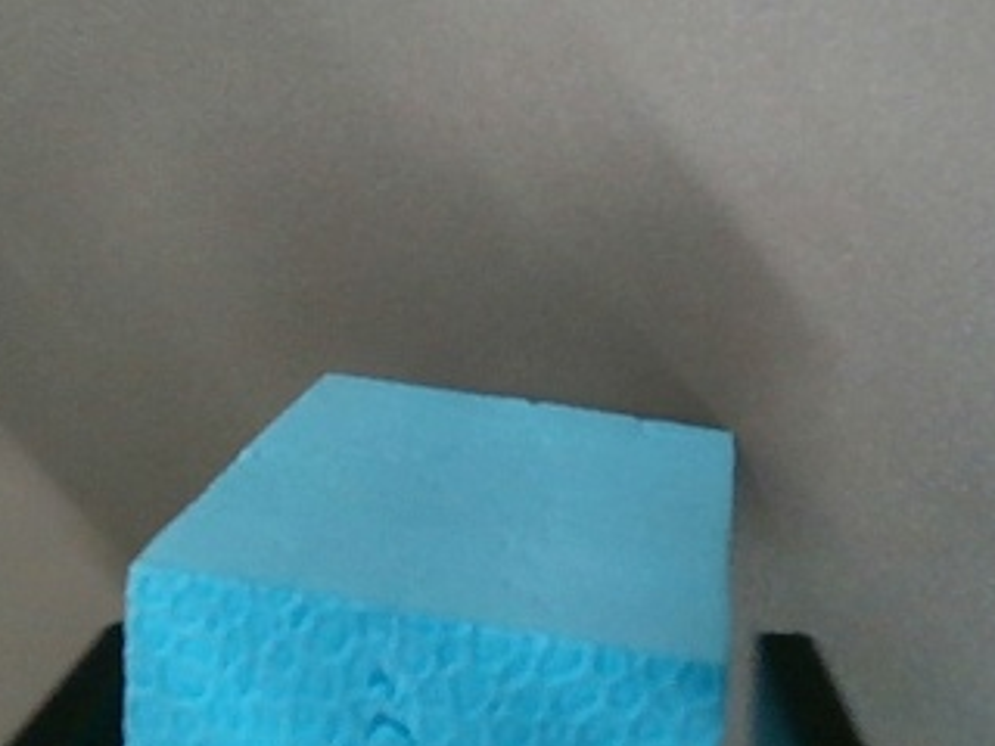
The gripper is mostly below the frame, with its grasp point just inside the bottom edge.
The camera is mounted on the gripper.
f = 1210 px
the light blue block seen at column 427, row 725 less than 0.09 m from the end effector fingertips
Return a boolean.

True

